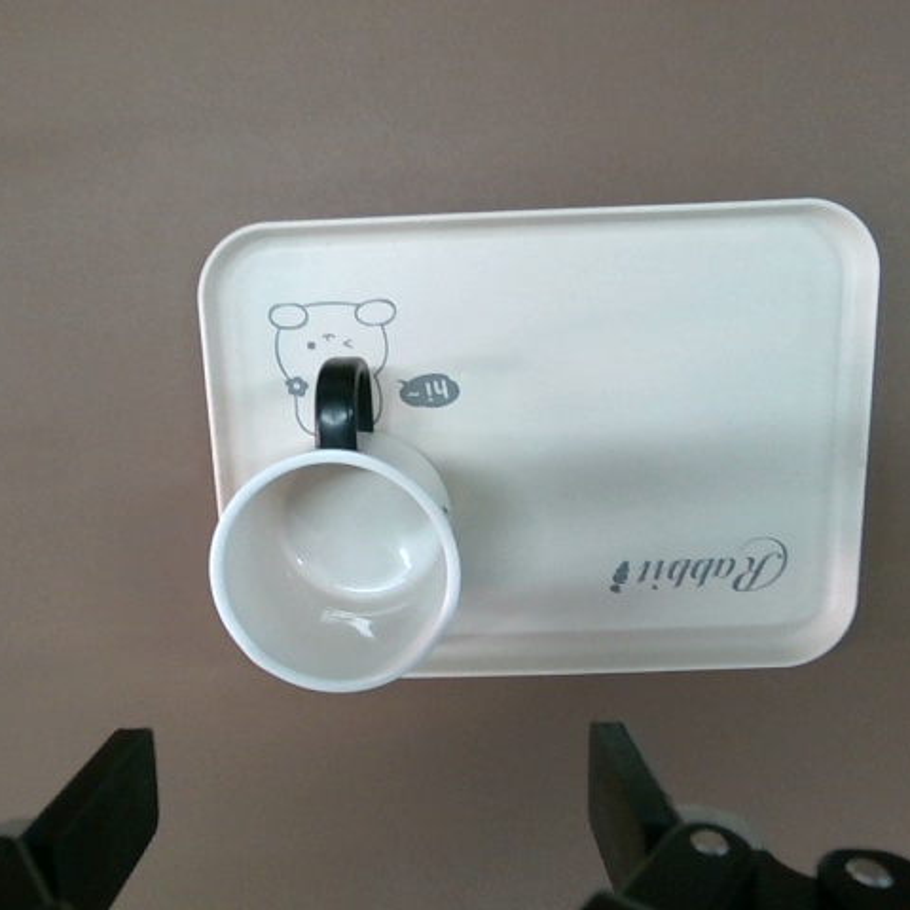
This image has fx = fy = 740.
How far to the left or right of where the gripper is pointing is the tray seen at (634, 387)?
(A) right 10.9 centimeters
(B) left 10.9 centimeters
(A)
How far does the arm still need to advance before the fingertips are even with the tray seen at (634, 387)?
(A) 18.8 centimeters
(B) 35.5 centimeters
(A)
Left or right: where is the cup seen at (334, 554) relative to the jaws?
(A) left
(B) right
(A)
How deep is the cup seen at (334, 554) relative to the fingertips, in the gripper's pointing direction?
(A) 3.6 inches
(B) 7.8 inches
(B)
